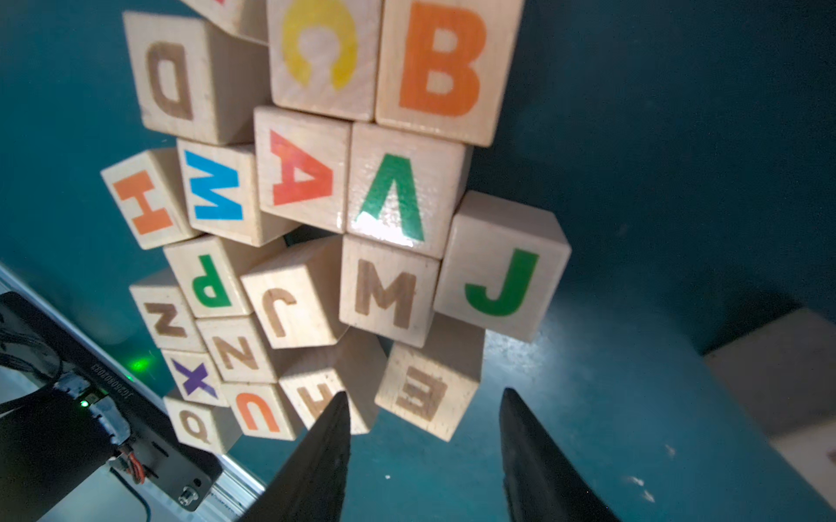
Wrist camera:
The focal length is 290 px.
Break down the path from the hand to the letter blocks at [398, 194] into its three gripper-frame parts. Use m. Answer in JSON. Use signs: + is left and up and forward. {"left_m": 0.010, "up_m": 0.066, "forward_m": 0.014}
